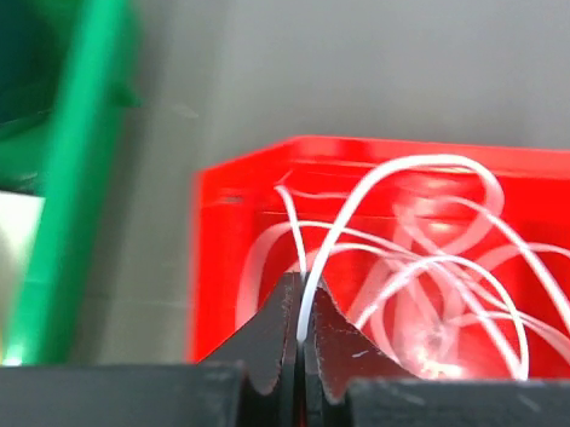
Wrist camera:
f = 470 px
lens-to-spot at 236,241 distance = 17.3 centimeters
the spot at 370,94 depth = 23.0 centimeters
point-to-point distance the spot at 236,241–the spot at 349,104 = 9.7 centimeters
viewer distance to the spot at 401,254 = 20.7 centimeters
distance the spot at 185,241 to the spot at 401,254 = 9.7 centimeters
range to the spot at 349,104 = 22.9 centimeters
